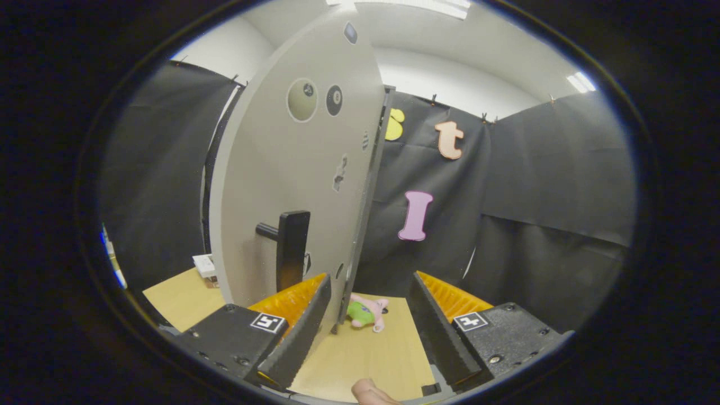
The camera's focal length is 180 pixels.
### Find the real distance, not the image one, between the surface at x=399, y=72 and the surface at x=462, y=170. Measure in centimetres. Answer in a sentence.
The distance is about 92 cm.

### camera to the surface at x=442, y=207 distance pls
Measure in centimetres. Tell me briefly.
Roughly 95 cm.

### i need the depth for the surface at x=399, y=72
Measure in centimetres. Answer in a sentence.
I'd estimate 94 cm.

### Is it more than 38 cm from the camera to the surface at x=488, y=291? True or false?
True.

